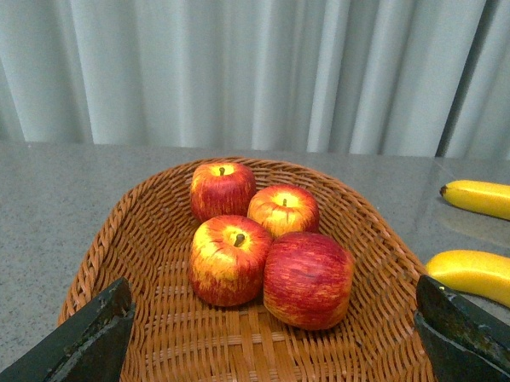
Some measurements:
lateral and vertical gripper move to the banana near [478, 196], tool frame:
right: 30.2 centimeters, then down: 13.6 centimeters
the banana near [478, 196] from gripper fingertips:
45.0 centimeters
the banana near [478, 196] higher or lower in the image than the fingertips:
higher
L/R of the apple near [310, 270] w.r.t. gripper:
right
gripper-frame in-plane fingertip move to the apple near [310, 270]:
right: 3.8 centimeters, then down: 8.0 centimeters
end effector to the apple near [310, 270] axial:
9.5 centimeters
